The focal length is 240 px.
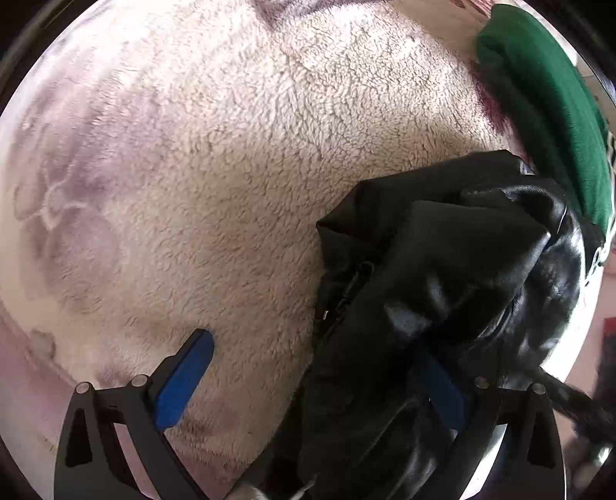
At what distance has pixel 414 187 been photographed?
8.6cm

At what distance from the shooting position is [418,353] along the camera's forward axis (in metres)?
0.09

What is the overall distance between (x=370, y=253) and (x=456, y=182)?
0.155 feet

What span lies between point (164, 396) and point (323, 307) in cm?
7.1

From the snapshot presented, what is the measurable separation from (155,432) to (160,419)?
0.60 inches

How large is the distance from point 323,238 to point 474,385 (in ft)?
0.26

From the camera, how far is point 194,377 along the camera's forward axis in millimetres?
83

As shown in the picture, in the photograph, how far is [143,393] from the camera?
0.06 metres

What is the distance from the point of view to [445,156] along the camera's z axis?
0.10m

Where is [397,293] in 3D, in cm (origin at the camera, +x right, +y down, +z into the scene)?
(3.0, 1.1, 7.7)

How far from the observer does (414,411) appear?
0.09 m

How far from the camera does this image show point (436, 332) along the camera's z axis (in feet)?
0.27

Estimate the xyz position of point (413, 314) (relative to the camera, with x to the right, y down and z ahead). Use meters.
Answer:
(0.036, 0.019, 0.077)

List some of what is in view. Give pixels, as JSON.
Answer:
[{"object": "green garment", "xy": [547, 100]}, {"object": "black leather jacket", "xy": [435, 292]}]

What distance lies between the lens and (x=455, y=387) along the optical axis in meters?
0.06
